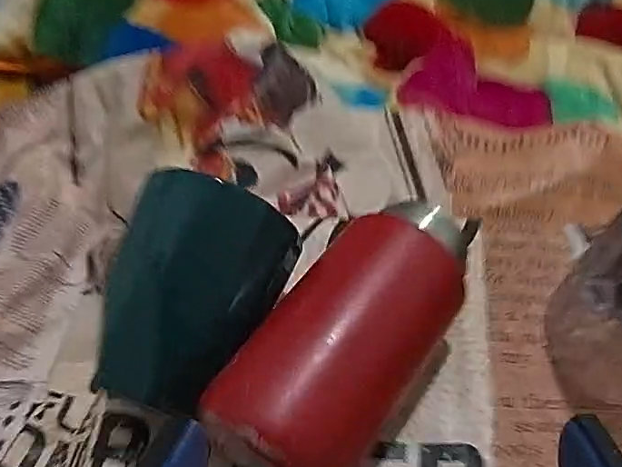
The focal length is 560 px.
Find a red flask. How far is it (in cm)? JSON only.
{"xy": [302, 403], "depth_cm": 17.6}
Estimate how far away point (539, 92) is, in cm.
54.6
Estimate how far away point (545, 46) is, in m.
0.59
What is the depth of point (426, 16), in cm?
56.6
